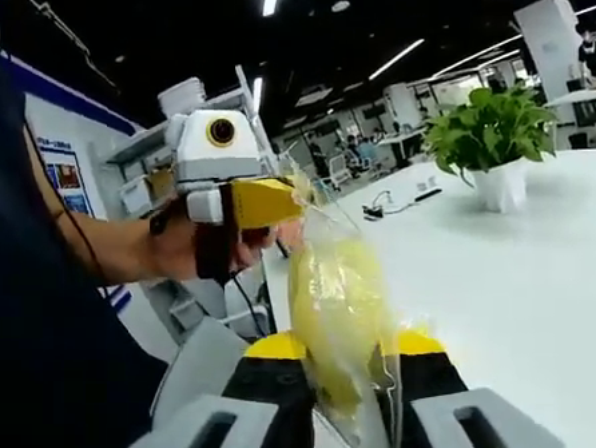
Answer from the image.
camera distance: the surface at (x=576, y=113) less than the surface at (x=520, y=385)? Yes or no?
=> no
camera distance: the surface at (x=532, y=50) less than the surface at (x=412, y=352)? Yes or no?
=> no
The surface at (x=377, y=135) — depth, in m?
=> about 5.55 m
